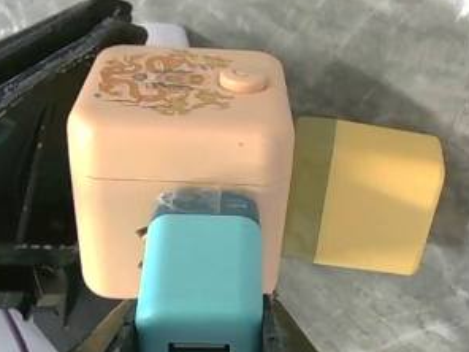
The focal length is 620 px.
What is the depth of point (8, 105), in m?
0.19
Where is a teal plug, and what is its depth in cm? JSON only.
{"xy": [202, 278], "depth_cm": 13.4}
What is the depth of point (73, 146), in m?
0.16
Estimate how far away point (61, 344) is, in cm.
49.9
